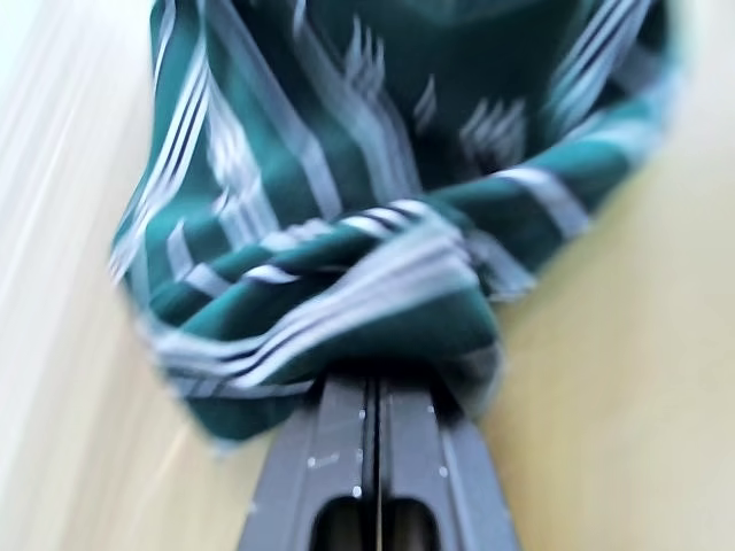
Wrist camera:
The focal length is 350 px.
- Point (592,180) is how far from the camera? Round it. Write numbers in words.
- Eight centimetres.
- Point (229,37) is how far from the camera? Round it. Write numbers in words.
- Thirteen centimetres.
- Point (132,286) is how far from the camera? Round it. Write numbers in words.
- Fourteen centimetres.
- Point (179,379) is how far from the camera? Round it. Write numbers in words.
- Ten centimetres.
